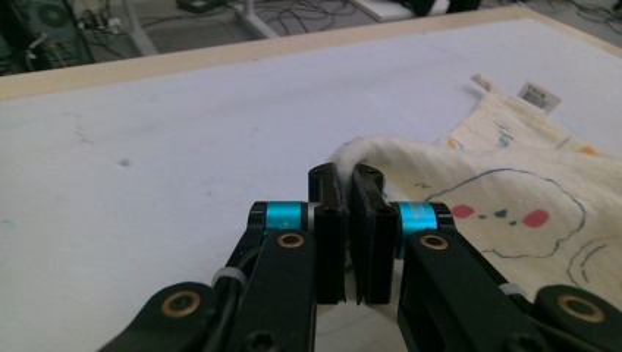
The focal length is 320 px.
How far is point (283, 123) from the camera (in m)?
0.229
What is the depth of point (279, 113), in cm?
23.7
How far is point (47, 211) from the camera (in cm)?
16.4
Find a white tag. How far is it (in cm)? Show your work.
Position in the image: (534, 94)
Edge pixels: (522, 88), (554, 105)
Apparent span = √((554 − 522)² + (105 − 88)²) = 36 px
True span ≈ 3.0 cm
Depth = focal length × true span ÷ apparent span = 320 × 3.0 ÷ 36 = 26.7 cm
